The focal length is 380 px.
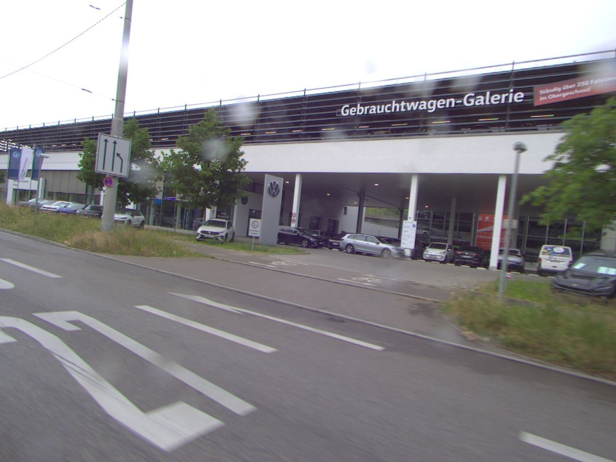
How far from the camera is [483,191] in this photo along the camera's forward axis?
3202 centimetres

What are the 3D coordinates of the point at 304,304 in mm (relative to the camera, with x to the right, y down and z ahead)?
(-89, 1704, 9102)

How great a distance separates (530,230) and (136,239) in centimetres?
5429

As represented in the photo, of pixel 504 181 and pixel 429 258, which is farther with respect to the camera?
pixel 429 258

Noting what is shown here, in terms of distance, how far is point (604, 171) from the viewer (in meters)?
7.76

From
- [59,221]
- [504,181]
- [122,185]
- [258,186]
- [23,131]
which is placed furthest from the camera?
[23,131]

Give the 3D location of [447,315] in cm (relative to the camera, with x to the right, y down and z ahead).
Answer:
(335, 196, 900)

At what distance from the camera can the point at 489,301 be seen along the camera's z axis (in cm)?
841

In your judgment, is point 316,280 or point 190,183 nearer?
point 316,280

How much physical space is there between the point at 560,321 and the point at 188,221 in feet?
122

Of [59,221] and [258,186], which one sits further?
[258,186]

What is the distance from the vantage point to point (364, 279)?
1358cm

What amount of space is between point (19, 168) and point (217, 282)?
55.2m

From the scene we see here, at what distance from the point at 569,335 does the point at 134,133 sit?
34.1m

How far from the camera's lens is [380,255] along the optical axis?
26354mm

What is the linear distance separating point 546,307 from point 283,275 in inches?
308

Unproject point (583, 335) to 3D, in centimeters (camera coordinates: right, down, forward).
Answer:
(490, 178, 655)

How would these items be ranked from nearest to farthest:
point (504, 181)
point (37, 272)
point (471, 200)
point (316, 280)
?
point (37, 272), point (316, 280), point (504, 181), point (471, 200)

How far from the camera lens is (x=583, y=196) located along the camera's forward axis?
23.4 feet

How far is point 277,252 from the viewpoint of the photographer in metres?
21.1

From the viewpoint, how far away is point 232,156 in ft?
87.4

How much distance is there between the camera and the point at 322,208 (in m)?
56.0

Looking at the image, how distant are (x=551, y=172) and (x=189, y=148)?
23015 mm
